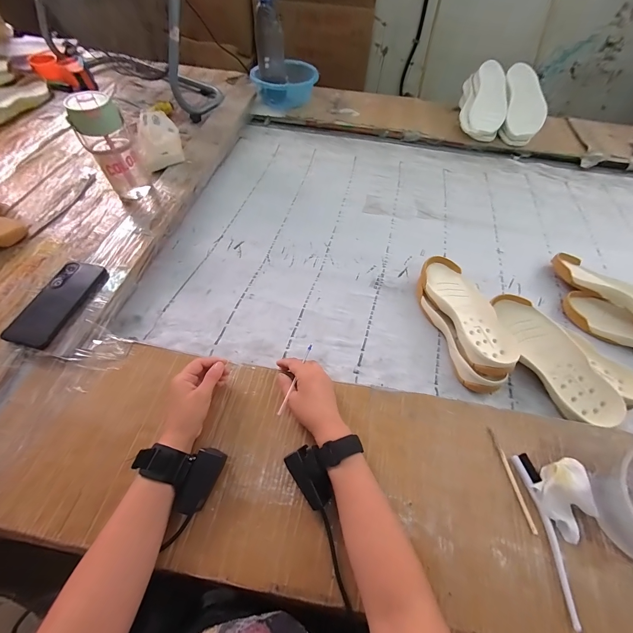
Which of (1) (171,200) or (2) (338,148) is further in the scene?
(2) (338,148)

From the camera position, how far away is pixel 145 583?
0.981 feet

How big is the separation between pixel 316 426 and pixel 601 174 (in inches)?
46.42

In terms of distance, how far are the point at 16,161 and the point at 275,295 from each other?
30.47 inches

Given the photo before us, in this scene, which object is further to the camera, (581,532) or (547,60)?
(547,60)

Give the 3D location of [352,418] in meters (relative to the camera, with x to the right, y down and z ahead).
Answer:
(0.053, 0.151, 0.424)

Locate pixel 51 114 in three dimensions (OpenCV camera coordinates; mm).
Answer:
(-807, -615, 871)

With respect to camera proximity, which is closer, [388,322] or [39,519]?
[39,519]

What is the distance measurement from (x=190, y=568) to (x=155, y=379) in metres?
0.25

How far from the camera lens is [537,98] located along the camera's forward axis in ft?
2.84

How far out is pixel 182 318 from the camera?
550 mm

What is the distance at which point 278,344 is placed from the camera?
52.3cm

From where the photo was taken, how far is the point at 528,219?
2.460 feet

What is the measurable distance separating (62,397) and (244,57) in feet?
7.13

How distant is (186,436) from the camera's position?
0.37 metres

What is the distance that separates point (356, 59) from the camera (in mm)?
1654

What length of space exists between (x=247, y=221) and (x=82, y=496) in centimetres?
59.2

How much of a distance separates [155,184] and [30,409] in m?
0.51

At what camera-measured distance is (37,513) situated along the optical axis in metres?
0.35

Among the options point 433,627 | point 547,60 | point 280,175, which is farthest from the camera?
point 547,60

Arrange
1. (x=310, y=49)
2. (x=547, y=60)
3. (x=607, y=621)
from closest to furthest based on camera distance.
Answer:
(x=607, y=621) → (x=310, y=49) → (x=547, y=60)

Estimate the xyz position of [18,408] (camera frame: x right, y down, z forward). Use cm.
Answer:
(-43.6, 13.5, 41.8)

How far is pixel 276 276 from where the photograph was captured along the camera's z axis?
2.014 feet
